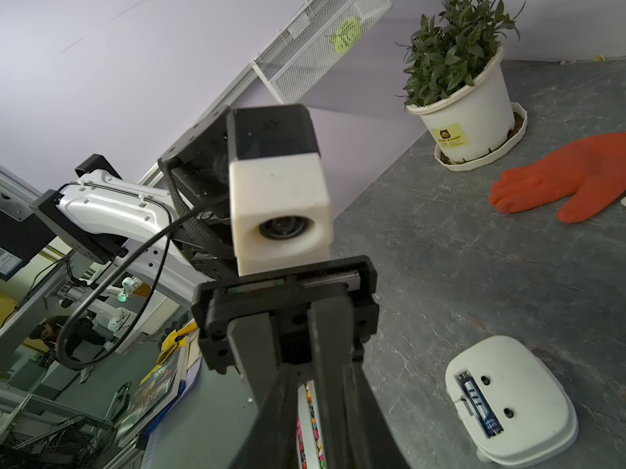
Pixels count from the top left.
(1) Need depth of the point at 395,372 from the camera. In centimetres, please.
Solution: 38.2 centimetres
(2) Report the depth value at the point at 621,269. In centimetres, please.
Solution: 28.2 centimetres
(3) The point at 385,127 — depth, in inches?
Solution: 28.2 inches
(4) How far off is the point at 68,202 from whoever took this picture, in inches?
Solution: 11.4 inches
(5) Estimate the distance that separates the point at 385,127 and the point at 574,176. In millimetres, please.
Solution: 438 millimetres
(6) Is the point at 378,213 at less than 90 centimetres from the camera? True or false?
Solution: True
